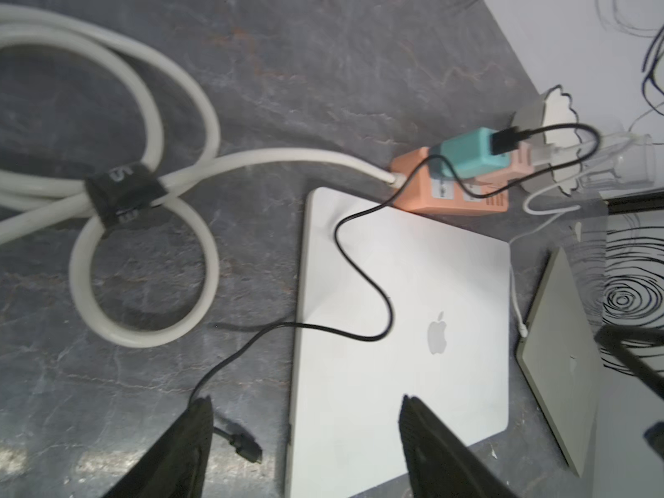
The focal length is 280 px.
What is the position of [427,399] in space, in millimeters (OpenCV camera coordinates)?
(87, 130, 266)

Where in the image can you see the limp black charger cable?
[230, 356]

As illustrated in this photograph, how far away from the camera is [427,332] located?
0.269 m

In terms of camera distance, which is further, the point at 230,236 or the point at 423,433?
the point at 230,236

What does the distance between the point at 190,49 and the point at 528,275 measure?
1.612 ft

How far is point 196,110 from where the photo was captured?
0.164 metres

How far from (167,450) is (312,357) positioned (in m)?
0.133

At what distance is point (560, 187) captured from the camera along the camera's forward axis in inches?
15.72

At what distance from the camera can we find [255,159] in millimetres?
152

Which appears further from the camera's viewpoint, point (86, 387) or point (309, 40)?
point (309, 40)

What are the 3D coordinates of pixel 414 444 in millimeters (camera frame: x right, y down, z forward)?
(24, 54, 85)

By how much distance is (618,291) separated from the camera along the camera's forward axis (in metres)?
0.703

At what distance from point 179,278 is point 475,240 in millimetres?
304

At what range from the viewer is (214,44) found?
172 mm

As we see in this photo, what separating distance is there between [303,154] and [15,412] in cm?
18.7

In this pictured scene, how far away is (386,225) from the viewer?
24.2 cm

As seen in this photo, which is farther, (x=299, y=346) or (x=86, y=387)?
(x=299, y=346)

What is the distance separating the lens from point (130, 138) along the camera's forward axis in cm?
14.1
